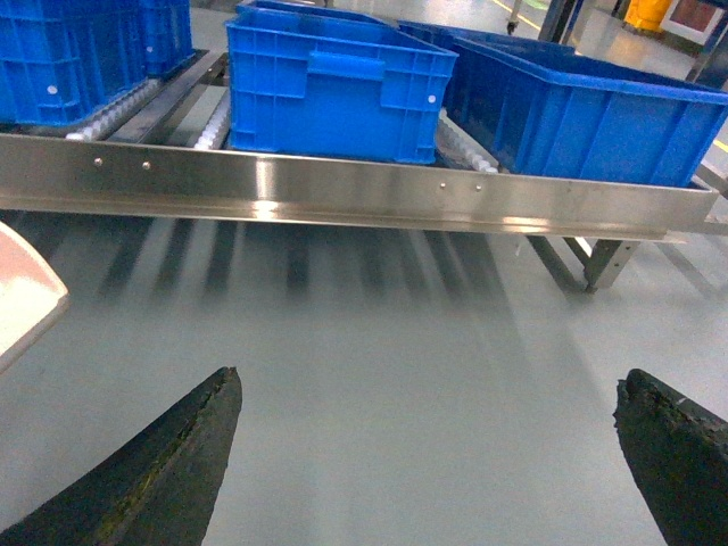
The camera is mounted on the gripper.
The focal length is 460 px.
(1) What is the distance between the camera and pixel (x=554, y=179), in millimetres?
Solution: 704 millimetres.
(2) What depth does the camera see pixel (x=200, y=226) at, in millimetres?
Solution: 1125 millimetres.
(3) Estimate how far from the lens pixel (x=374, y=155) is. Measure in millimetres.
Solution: 696 millimetres.
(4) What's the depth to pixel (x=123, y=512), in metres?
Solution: 0.06 metres.
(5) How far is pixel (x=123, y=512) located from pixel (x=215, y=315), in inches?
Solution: 35 inches.
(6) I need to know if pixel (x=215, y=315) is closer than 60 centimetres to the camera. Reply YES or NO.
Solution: NO.
